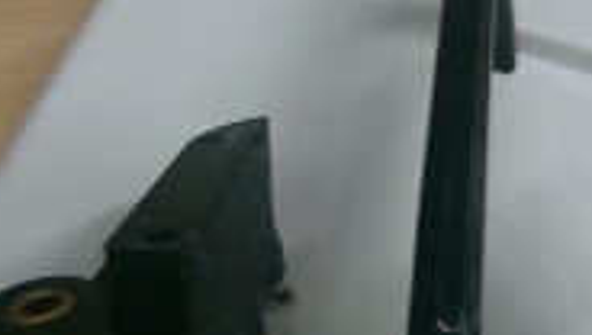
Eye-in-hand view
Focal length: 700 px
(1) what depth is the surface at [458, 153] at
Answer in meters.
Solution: About 0.074 m from the camera.
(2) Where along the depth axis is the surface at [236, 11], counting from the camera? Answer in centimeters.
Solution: About 15.3 cm.
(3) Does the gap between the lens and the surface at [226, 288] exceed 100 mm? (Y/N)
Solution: N
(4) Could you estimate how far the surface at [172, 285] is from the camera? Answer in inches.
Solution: 2.8 in.
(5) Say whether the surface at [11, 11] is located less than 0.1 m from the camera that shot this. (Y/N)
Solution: N
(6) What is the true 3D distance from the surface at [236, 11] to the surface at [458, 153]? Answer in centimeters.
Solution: The distance is about 9.0 cm.
